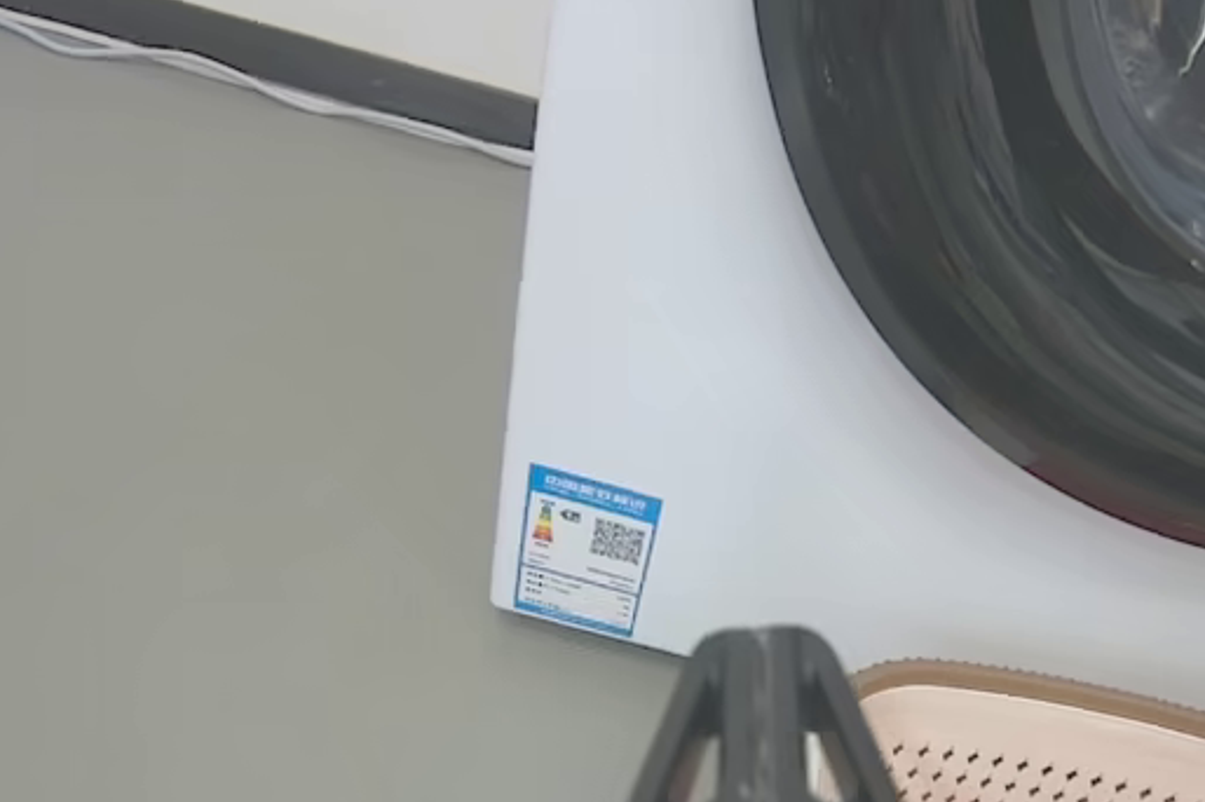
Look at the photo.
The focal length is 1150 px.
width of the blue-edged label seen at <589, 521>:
7 centimeters.
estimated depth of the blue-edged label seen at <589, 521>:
58 centimeters.
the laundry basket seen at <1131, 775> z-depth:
55 centimeters.
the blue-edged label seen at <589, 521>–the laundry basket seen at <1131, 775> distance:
29 centimeters.
